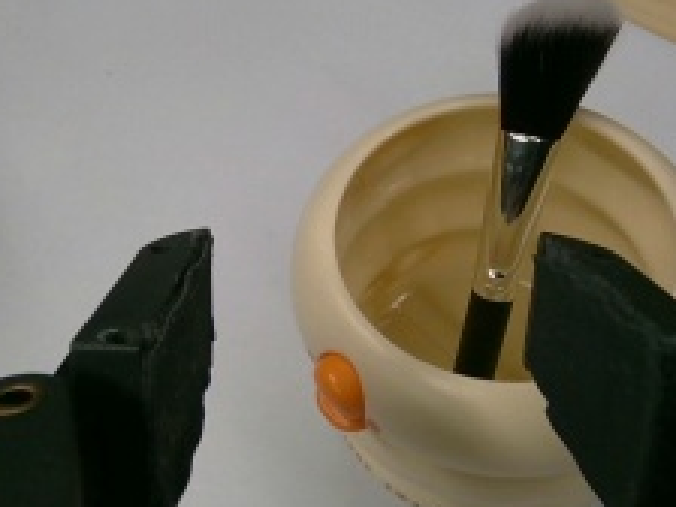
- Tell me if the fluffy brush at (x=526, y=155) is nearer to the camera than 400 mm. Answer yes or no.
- yes
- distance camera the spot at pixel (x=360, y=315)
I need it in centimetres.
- roughly 15 cm
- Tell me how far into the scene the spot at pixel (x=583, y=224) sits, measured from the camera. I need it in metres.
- roughly 0.20 m
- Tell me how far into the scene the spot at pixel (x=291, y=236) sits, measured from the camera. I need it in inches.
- roughly 11 in
